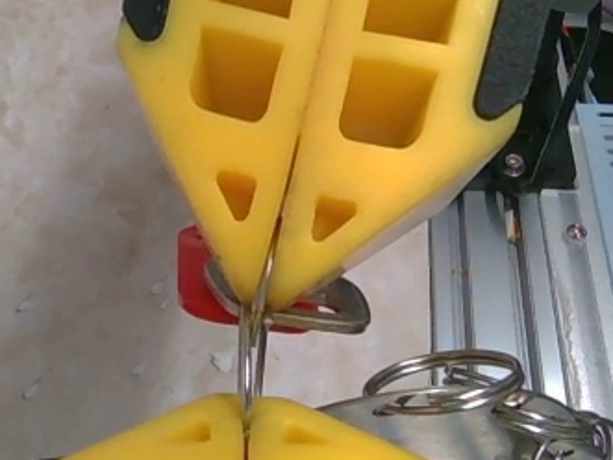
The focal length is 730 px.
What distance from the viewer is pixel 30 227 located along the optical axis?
42.0 cm

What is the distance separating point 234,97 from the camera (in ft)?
0.332

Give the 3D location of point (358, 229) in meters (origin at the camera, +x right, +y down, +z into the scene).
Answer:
(0.006, 0.000, 0.092)

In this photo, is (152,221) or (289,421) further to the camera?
(152,221)

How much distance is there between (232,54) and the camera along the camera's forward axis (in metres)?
0.094

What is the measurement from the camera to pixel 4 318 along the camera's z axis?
38.5cm

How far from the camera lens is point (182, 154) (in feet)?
0.299

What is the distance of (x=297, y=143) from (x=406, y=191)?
0.049 ft

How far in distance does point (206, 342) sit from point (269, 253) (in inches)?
11.42

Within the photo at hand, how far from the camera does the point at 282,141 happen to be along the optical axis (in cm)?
9.1

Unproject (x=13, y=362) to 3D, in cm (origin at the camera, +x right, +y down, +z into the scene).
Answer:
(-15.0, 6.8, 36.9)

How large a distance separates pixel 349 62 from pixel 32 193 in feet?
1.275

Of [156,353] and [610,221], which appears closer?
[156,353]

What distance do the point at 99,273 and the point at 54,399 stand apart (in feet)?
0.242

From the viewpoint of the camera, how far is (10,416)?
35.2 centimetres

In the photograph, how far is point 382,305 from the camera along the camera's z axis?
0.383 m

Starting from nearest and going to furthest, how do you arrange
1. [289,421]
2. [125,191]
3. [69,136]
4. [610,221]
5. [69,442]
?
[289,421], [69,442], [610,221], [125,191], [69,136]
